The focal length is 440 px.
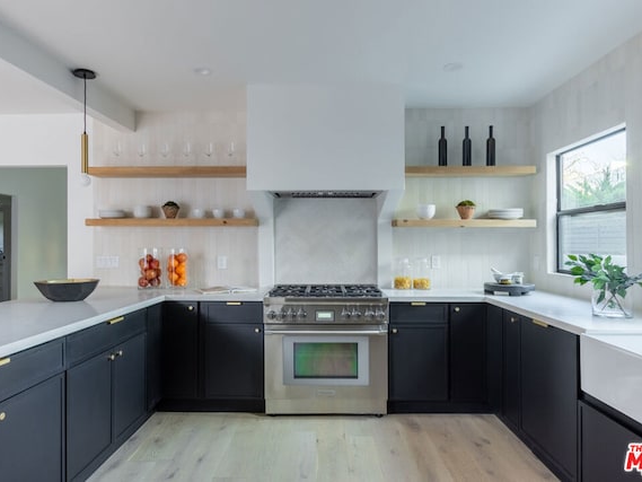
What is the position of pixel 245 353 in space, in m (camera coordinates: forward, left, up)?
(3.23, 0.55, -0.82)

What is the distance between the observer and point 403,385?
10.6ft

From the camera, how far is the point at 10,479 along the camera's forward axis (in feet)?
5.47

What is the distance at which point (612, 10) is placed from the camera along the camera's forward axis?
7.37ft

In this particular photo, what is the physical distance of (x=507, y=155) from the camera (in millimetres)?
3854

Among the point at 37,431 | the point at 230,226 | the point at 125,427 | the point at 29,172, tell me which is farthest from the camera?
the point at 29,172

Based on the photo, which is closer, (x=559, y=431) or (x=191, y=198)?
(x=559, y=431)

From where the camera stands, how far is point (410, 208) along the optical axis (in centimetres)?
387

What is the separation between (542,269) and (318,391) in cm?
207

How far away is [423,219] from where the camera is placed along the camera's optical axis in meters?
3.64

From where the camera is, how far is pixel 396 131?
3.32 m

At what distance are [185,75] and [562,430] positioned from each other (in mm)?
3120

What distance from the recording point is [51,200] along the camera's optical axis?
6074 mm

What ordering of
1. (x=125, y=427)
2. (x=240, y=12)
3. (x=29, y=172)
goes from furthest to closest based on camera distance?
(x=29, y=172) > (x=125, y=427) > (x=240, y=12)

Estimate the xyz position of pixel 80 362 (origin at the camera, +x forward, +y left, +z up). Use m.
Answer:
(2.15, 1.17, -0.59)

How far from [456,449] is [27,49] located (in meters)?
3.45

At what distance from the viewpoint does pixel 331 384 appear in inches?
126

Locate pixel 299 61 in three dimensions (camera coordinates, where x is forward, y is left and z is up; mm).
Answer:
(2857, 138, 1155)

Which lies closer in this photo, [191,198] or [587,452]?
[587,452]

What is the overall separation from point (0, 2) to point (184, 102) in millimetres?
1577

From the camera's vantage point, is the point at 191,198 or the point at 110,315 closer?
the point at 110,315

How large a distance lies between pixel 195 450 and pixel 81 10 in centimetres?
249

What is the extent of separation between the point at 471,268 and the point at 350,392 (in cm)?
154
